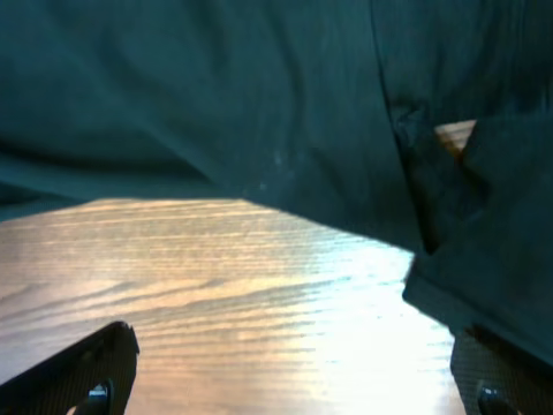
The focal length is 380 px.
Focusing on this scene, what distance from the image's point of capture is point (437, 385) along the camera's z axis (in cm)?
21.0

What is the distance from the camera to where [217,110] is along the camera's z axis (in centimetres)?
18.0

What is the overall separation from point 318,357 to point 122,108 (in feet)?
0.604

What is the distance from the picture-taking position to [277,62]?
164 mm

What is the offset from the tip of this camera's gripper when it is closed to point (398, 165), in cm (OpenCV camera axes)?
(5.1, -5.3, 7.1)

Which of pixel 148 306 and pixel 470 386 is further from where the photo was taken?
pixel 148 306

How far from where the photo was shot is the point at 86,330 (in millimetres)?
310

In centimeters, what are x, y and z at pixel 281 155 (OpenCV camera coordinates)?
(0.3, -2.5, 17.7)

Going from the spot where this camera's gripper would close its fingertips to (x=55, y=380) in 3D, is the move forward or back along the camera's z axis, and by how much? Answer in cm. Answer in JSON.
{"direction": "back", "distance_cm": 2.8}

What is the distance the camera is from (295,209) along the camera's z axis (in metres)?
0.196

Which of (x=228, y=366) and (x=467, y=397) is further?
(x=228, y=366)

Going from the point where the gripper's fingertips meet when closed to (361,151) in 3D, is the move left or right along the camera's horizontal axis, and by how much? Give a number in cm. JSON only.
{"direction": "right", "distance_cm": 3.4}

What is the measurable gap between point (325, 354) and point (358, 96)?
0.157 m

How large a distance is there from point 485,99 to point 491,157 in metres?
0.024

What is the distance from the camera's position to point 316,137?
0.169 meters

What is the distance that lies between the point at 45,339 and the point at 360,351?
0.282m

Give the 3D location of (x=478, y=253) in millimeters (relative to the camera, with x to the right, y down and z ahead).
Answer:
(94, 21, 168)

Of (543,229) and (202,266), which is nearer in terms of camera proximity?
(543,229)

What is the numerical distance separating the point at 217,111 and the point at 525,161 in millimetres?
138

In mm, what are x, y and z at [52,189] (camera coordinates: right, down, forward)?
(-140, -11, 239)

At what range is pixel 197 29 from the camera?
17.1 cm

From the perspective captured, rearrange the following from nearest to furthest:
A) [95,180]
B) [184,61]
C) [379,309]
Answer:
[184,61], [379,309], [95,180]

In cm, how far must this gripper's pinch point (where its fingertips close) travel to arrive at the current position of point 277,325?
14.6

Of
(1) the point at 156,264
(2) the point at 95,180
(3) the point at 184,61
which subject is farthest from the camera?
(1) the point at 156,264

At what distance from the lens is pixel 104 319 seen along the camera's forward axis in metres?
0.296

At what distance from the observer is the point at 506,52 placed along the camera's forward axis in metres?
0.138

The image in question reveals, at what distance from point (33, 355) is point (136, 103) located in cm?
29.5
